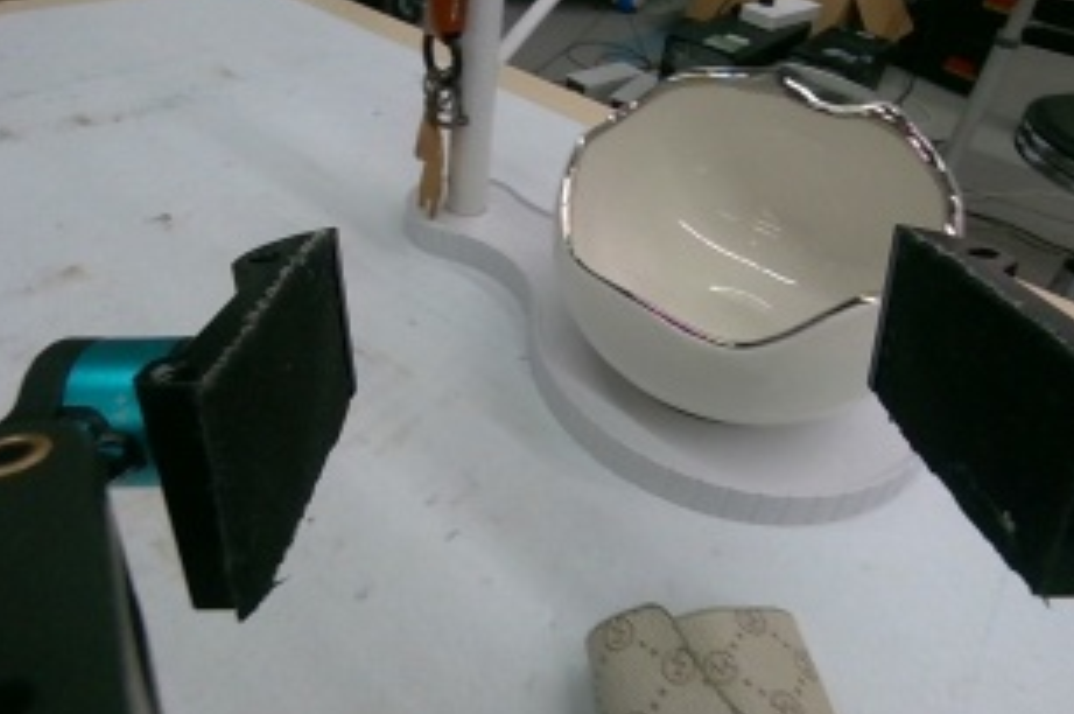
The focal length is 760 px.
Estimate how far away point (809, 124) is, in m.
0.27
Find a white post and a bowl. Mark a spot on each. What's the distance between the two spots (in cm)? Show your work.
White post: at (474, 40), depth ~ 31.4 cm
Bowl: at (739, 187), depth ~ 30.6 cm
Offset in the image plane ~ 12.4 cm
Depth offset = 31.4 - 30.6 = 0.8 cm
Total distance = sqrt(offset in the image plane**2 + depth offset**2) = sqrt(12.4**2 + 0.8**2) = 12.4 cm
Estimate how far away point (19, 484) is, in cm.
6.2
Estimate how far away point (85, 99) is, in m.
0.44
